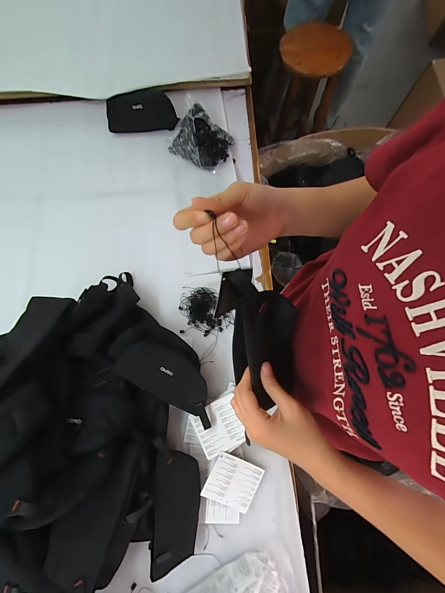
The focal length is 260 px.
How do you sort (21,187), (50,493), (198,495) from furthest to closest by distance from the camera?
(21,187) → (198,495) → (50,493)

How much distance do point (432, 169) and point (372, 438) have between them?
0.210 meters

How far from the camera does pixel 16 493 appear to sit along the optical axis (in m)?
0.352

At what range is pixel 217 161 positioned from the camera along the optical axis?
26.47 inches

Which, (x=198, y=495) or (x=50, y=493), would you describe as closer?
(x=50, y=493)

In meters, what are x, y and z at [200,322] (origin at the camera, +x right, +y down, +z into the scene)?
(-0.051, 0.060, 0.592)

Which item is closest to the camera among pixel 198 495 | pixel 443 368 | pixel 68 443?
pixel 443 368

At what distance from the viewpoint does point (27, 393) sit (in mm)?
417

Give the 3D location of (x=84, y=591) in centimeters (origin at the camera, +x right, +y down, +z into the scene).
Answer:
(-20.2, 43.1, 37.5)

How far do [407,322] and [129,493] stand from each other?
1.624 feet

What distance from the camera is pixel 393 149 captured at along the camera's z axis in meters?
0.266

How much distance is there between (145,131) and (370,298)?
0.763 metres

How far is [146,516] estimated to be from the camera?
0.427m

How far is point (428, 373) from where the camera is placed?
0.569 ft

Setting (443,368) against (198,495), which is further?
(198,495)

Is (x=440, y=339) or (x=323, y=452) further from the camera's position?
(x=323, y=452)

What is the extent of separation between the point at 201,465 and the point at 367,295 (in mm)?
492

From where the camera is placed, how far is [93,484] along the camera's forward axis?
408 millimetres

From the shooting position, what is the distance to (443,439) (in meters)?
0.162

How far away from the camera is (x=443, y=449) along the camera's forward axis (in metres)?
0.161

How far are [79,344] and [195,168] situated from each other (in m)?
0.517

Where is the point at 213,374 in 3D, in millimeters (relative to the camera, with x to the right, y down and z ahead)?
(-20, 171, 564)

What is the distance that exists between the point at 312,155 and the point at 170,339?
0.851 m
